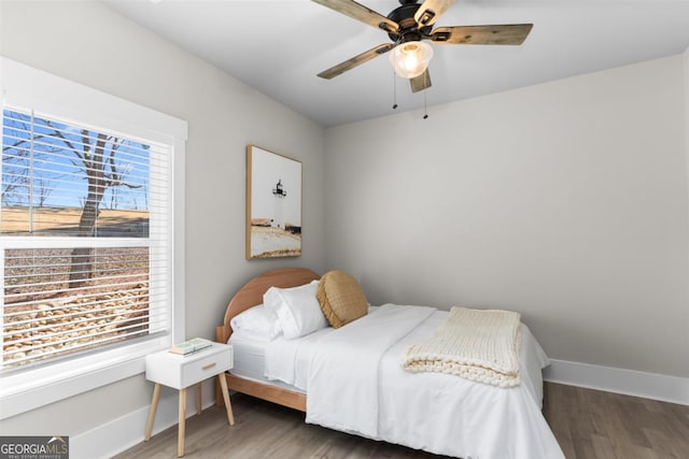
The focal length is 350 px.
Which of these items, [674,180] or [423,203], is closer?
[674,180]

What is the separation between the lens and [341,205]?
4215 mm

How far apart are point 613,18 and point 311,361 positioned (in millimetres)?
2928

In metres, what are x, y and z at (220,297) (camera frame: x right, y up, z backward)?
(-1.01, -0.55, -2.83)

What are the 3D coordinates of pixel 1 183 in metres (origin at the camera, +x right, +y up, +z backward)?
(-1.67, 0.23, -1.70)

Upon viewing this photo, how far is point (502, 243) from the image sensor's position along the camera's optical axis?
3.34 meters

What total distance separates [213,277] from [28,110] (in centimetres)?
152

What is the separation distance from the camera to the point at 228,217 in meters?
2.93

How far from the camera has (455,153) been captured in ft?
11.6

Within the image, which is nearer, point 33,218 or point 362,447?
point 33,218

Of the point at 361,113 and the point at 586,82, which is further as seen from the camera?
the point at 361,113

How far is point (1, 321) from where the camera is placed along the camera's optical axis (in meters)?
1.69

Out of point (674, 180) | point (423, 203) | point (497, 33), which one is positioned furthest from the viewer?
point (423, 203)

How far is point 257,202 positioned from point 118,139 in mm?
1233

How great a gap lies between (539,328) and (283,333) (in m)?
2.32

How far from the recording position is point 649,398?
2.77 meters

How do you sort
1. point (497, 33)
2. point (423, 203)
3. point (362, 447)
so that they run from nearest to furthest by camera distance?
point (497, 33) → point (362, 447) → point (423, 203)

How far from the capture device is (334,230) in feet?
14.0

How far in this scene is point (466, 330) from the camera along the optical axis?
8.09 ft

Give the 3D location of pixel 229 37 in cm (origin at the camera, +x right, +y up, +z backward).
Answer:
(-79, 133, -241)

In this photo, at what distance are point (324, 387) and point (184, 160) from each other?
6.04 feet

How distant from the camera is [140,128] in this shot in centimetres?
226

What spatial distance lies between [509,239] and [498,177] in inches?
23.4
